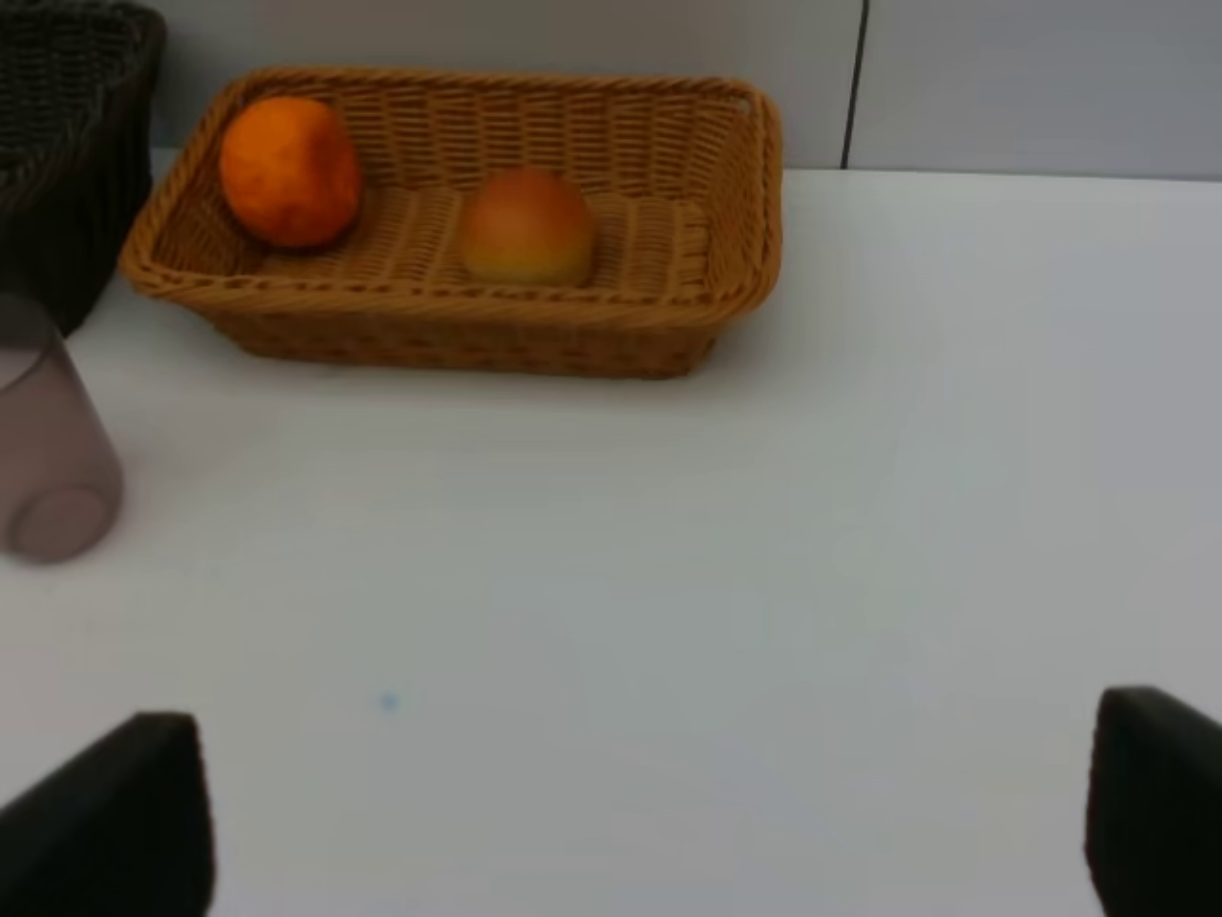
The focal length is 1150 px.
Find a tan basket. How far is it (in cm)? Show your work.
Location: (459, 335)
Opposite edges: (142, 212), (781, 232)
Size in the image = √((781 − 142)² + (232 − 212)²) = 639 px
Actual size ≈ 29.5 cm
Distance from the camera = focal length × actual size / size in the image = 1150 × 29.5 / 639 = 53.1 cm
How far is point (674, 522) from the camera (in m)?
0.484
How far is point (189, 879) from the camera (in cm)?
11.4
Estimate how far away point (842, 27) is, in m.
0.595
